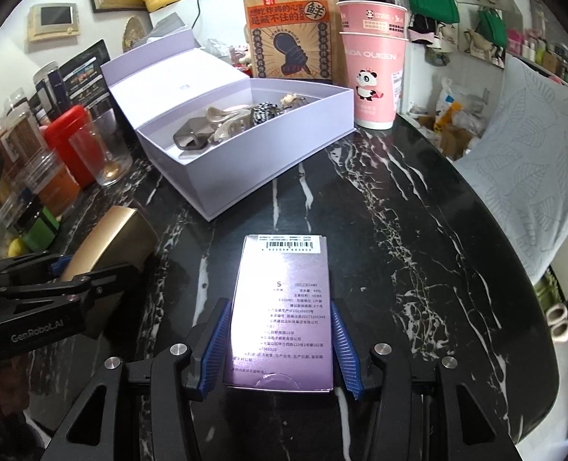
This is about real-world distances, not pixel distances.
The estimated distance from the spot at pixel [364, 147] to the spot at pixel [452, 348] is 22 cm.
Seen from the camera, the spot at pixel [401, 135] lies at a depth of 27 cm.
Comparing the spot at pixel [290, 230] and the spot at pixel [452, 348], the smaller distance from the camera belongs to the spot at pixel [452, 348].
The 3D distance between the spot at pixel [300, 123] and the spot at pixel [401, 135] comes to 15 cm.
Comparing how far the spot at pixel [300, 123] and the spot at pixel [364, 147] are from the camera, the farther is the spot at pixel [364, 147].
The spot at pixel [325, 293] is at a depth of 12 cm.
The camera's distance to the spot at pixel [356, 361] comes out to 7 cm.
